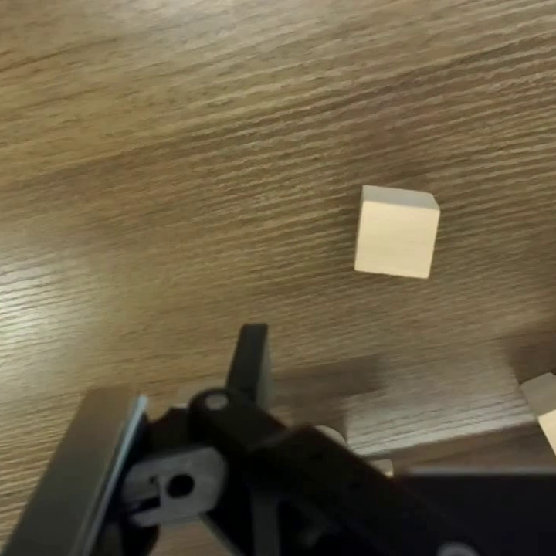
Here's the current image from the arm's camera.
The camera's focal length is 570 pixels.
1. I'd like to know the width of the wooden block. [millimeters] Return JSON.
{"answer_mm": 31}
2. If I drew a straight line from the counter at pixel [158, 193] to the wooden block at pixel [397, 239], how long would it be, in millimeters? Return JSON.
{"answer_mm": 112}
